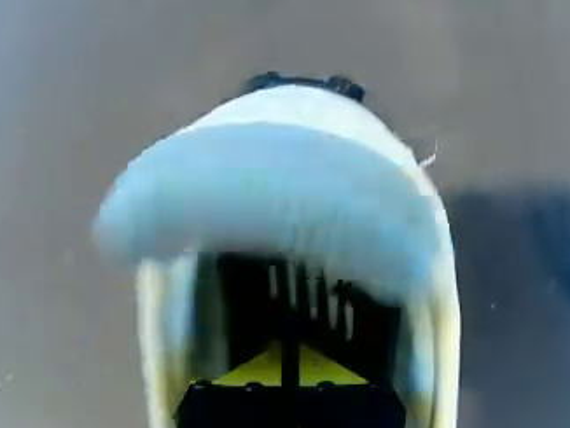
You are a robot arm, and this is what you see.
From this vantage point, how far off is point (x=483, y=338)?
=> roughly 152 millimeters
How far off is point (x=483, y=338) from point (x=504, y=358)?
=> roughly 20 millimeters
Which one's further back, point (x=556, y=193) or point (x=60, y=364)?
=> point (x=60, y=364)
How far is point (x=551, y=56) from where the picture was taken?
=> roughly 138 millimeters
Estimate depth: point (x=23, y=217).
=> roughly 169 millimeters
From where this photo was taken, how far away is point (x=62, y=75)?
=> roughly 161 millimeters
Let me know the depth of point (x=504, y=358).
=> roughly 151 millimeters
